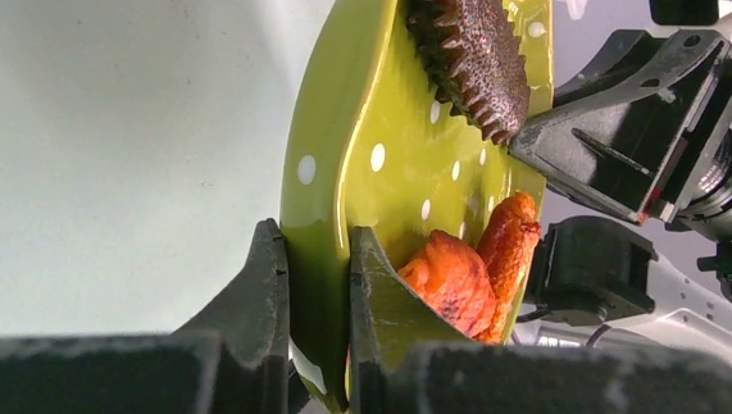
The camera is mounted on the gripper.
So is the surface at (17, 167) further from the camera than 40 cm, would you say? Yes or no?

No

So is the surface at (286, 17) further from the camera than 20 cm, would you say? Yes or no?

Yes

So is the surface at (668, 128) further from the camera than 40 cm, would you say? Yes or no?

No

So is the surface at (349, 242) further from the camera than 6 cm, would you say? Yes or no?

Yes

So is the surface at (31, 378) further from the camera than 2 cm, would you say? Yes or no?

Yes

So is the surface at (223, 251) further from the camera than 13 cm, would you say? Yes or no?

Yes

